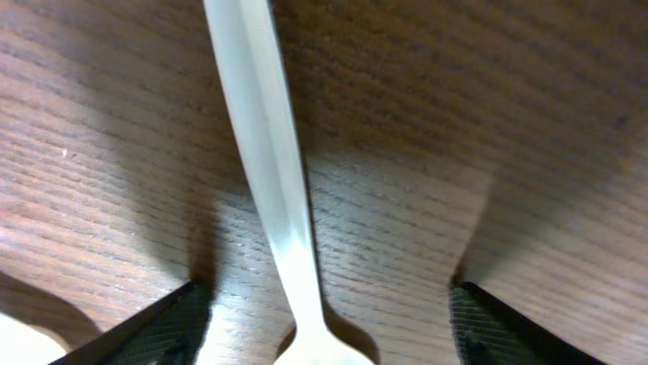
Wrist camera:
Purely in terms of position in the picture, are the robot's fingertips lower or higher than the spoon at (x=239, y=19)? lower
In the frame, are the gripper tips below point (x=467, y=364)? no
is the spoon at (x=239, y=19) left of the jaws yes
